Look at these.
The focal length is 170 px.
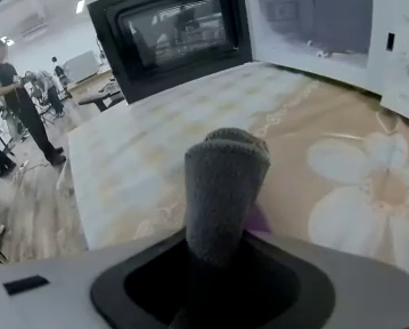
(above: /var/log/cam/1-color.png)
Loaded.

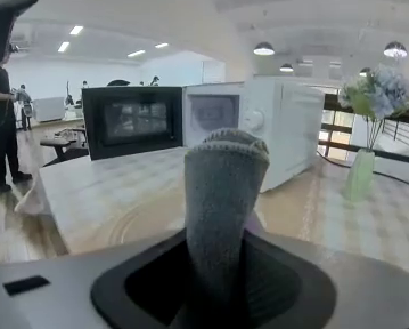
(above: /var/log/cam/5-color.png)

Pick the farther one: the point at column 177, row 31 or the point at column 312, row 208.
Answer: the point at column 177, row 31
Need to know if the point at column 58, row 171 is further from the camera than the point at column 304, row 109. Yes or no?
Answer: yes
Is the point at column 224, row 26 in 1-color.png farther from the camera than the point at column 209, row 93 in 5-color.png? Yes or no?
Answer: no
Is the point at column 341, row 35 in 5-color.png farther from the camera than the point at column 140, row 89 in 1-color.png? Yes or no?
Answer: yes
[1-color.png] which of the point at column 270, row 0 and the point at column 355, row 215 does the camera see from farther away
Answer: the point at column 270, row 0
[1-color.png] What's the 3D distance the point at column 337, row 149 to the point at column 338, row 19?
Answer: approximately 480mm
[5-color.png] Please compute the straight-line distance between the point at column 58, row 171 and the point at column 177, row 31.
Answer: approximately 4353mm
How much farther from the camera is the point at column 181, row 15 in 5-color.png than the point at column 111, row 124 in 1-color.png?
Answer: 2871mm
